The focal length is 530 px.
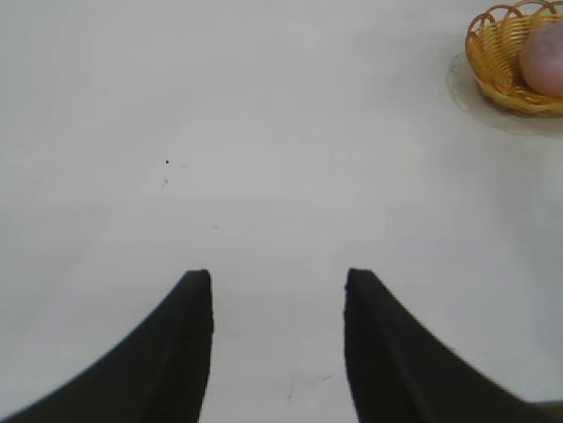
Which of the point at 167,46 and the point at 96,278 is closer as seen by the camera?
the point at 96,278

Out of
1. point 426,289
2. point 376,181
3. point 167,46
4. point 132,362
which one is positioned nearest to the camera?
point 132,362

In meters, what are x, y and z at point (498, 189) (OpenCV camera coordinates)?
(0.163, -0.017, 0.402)

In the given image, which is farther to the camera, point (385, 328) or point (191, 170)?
point (191, 170)

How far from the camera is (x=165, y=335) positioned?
0.297 ft

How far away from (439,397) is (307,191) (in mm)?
329

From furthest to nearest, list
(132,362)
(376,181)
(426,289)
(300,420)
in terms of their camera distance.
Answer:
(376,181)
(426,289)
(300,420)
(132,362)

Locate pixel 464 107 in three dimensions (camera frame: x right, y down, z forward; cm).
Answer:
(15.4, -8.8, 44.8)

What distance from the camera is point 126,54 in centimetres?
48.0

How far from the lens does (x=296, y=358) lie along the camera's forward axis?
332 mm

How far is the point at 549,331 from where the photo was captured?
0.341 meters

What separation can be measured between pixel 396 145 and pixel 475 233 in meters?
0.093

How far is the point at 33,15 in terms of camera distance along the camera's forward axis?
50.9cm

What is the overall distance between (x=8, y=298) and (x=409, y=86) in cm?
35.2

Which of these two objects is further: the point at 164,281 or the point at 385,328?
the point at 164,281

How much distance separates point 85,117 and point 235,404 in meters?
0.263

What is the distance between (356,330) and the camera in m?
0.110

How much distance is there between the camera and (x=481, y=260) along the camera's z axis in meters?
0.369

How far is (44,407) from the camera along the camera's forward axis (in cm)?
7.0

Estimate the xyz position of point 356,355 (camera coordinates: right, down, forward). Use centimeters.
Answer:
(1.5, 2.9, 11.1)

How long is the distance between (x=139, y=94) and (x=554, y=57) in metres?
0.335

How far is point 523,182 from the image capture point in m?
0.406

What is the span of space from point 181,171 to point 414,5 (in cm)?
29.5
